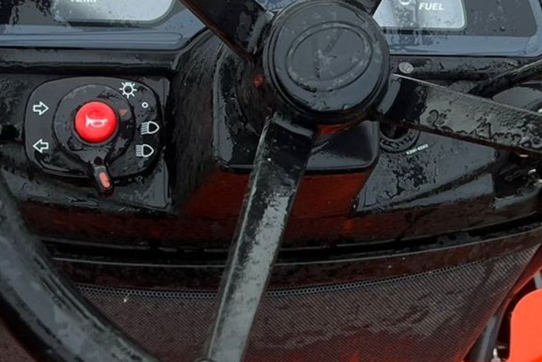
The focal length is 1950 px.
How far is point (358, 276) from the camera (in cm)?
87.1
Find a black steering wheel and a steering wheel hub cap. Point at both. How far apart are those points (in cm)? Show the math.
Black steering wheel: at (346, 30), depth ≈ 75.0 cm
Steering wheel hub cap: at (326, 60), depth ≈ 74.5 cm
Gap across the image ≈ 1.4 cm
Depth gap = 75.0 - 74.5 = 0.5 cm
Straight-line distance = √(gap across the image² + depth gap²) = √(1.4² + 0.5²) = 1.5 cm
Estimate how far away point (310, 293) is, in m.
0.873
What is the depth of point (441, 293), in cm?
89.9
